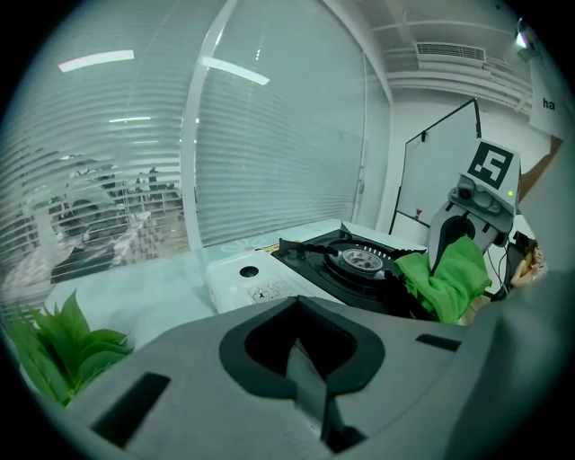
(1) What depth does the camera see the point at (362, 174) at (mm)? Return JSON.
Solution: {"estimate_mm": 1025}
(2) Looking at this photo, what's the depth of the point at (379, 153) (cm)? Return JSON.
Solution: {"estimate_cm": 123.0}
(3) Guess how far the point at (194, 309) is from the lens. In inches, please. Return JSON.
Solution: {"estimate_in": 6.6}
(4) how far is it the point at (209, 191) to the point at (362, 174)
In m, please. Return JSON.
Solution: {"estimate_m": 1.132}
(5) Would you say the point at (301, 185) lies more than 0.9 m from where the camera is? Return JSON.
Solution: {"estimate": false}
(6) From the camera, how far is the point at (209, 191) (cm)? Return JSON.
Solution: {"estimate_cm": 35.4}
